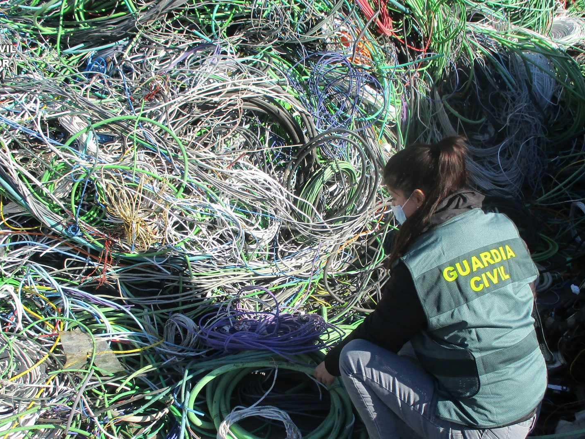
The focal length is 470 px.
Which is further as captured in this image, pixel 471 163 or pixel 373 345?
pixel 471 163

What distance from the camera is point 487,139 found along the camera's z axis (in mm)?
3414

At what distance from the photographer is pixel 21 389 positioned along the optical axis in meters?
2.01

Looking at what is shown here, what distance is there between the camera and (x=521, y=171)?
10.8ft

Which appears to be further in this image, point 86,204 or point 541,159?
point 541,159

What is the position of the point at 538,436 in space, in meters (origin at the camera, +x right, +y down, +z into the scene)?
(0.97, 0.85, 1.84)

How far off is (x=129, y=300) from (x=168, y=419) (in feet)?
1.94

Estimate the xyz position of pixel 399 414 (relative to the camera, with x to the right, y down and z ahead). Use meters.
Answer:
(0.36, 0.66, 1.58)

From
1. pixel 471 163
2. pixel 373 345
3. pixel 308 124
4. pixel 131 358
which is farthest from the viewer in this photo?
pixel 471 163

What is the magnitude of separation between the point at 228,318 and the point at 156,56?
1.56m

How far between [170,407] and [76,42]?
7.24 ft

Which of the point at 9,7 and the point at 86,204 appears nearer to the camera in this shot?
the point at 86,204

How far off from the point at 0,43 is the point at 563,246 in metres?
3.49

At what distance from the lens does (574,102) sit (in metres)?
3.47

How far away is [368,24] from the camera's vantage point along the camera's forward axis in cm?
319

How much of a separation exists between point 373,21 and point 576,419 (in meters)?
2.76

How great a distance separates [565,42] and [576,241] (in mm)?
2073

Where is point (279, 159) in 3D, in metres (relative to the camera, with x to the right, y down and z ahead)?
(-0.08, -0.36, 2.84)

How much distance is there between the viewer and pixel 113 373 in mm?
2169

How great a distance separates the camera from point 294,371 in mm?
2217

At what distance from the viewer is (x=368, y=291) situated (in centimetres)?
259

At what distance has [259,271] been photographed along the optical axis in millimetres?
2454

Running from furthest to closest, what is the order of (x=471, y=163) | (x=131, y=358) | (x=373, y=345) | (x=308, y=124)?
1. (x=471, y=163)
2. (x=308, y=124)
3. (x=131, y=358)
4. (x=373, y=345)
